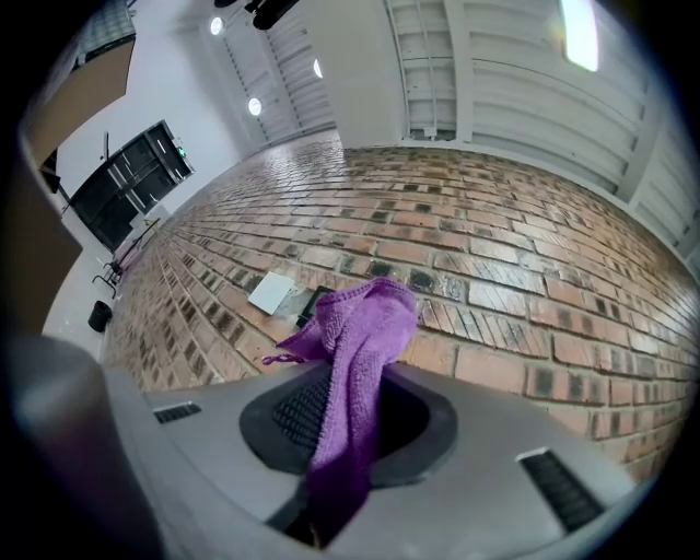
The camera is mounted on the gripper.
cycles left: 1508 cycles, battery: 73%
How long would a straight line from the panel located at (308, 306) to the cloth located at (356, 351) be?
About 218 millimeters.
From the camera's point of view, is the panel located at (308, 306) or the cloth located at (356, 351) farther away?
The panel.
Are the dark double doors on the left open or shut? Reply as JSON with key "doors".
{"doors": "shut"}
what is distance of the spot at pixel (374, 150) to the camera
About 850 millimeters.
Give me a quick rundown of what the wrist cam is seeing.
A purple cloth sits at the gripper in the foreground, over a grey body with dark inserts. Behind it is a large brick wall under a white ceiling with lights on. Dark double doors are off to the left.
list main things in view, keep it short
purple cloth, grey gripper, brick wall, dark doors, ceiling lights, black bin
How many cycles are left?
There are 1508 cycles left.
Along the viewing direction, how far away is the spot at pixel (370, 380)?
About 81 millimeters.
